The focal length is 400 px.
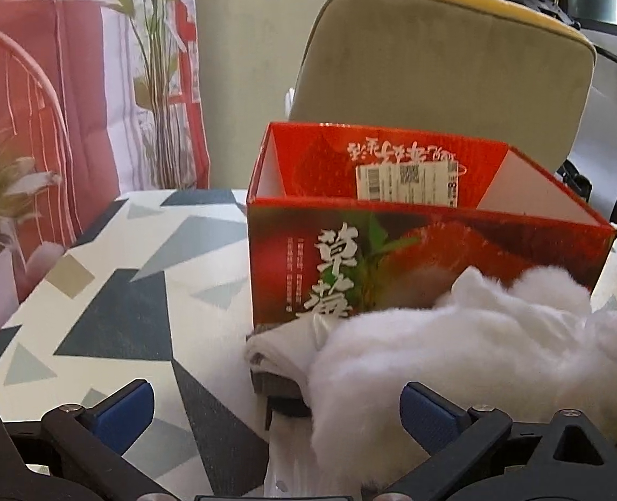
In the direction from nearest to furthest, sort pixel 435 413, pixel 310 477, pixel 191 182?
1. pixel 435 413
2. pixel 310 477
3. pixel 191 182

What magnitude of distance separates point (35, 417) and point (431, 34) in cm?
55.5

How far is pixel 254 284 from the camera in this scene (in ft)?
0.95

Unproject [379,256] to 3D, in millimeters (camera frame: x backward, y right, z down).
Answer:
(-276, 49, 4)

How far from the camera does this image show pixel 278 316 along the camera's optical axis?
30.4 cm

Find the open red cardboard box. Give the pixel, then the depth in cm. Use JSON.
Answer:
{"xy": [395, 255], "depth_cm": 27.6}

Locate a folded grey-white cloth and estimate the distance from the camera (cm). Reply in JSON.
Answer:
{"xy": [277, 363], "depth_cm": 23.5}

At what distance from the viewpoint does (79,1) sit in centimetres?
38.7

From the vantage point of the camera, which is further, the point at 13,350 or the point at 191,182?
the point at 191,182

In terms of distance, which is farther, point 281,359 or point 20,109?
point 20,109

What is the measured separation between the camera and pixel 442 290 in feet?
0.95

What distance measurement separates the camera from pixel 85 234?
475mm

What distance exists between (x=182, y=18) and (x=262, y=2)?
86.1 cm

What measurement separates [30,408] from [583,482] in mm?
332

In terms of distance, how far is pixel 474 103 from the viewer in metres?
0.48

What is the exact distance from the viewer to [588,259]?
27.7cm

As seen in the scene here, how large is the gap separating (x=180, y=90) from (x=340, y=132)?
469mm

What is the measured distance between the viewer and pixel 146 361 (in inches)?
11.61

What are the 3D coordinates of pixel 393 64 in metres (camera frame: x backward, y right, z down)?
(-0.460, 0.109, -0.234)
